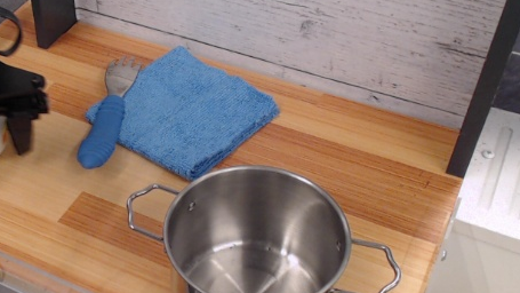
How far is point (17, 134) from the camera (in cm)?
46.3
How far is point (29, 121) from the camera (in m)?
0.451
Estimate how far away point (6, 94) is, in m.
0.435
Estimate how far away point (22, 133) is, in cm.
46.2
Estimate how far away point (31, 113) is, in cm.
44.8
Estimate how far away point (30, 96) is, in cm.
44.7
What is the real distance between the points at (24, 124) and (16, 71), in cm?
3.4
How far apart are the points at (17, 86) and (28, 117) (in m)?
0.022
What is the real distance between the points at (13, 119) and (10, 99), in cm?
1.5
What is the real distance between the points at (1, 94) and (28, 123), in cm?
2.8
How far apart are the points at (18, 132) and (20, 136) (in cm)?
0.6
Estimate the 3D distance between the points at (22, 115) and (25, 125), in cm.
1.1
